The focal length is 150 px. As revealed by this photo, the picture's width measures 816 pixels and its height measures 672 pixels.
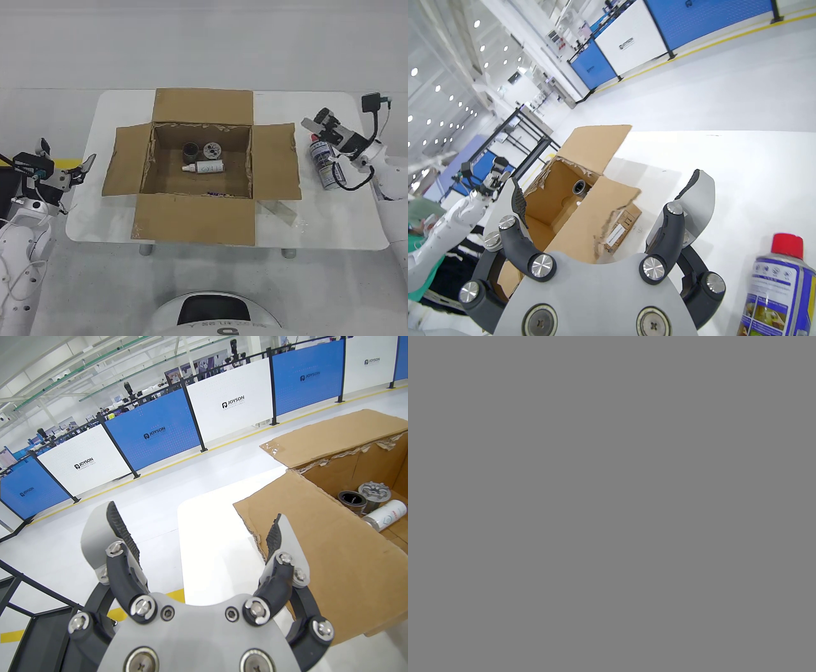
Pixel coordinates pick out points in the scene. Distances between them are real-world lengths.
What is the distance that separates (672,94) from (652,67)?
1.388 metres

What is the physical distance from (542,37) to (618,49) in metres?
2.000

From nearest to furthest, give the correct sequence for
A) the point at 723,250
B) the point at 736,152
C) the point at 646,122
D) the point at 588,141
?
1. the point at 723,250
2. the point at 736,152
3. the point at 588,141
4. the point at 646,122

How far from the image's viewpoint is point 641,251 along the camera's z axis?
317mm

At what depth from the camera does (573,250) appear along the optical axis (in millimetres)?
230

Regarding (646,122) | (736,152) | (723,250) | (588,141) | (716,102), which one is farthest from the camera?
(646,122)

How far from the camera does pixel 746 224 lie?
22.9cm

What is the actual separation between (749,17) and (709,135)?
249.3 centimetres

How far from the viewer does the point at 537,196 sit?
522mm

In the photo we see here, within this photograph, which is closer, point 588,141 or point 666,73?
point 588,141

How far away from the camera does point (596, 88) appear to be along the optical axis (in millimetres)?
4505

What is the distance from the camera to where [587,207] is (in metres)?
0.267

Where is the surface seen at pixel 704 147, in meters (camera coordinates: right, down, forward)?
(0.253, -0.041, 0.363)

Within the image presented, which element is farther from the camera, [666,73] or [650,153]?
[666,73]

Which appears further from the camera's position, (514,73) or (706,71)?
(514,73)

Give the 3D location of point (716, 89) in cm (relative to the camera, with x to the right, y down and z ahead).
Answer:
(112.0, -73.0, 138.6)

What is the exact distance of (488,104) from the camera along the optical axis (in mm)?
5117

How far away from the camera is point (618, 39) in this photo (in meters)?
2.771

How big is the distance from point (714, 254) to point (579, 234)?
8.82 inches

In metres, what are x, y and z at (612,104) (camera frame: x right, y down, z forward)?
(0.219, -1.177, 2.977)

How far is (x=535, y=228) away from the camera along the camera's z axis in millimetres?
483

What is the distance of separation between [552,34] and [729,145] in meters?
4.797

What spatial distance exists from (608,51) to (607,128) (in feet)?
11.723
